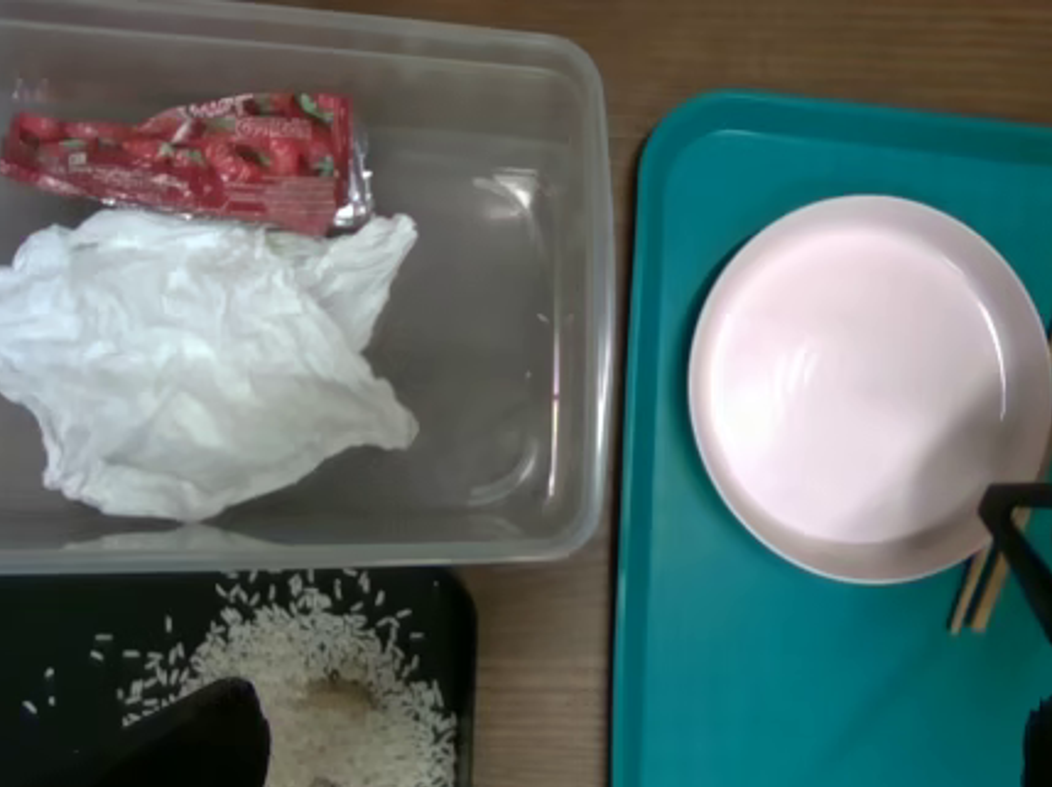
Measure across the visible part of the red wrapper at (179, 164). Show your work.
Physical span ≈ 13.2 cm
Edges: (1, 164), (356, 164)
Span in pixels = 356 − 1 = 355 px
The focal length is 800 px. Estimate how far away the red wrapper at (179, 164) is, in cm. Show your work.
Depth = focal length × physical span / span in pixels = 800 × 13.2 / 355 = 29.7 cm
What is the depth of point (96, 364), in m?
0.320
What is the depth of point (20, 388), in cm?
31.9
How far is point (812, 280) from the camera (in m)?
0.401
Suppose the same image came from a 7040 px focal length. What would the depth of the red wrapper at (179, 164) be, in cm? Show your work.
Depth = focal length × physical span / span in pixels = 7040 × 13.2 / 355 = 261.8 cm
